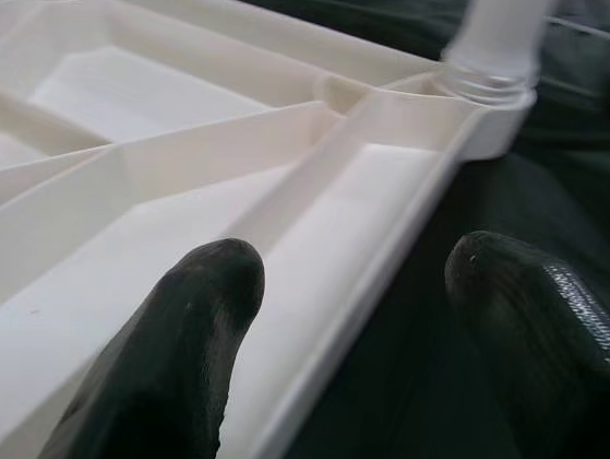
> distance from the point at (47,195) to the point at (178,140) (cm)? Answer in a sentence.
That's roughly 5.4 cm.
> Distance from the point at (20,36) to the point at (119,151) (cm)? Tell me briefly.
Straight line: 12.4 cm.
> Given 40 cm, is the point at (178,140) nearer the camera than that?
yep
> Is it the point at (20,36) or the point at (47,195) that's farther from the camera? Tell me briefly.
The point at (20,36), I'd say.
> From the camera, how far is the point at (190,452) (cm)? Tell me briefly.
6.2 cm.
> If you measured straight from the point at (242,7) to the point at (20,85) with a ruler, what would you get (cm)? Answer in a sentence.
My estimate is 12.6 cm.
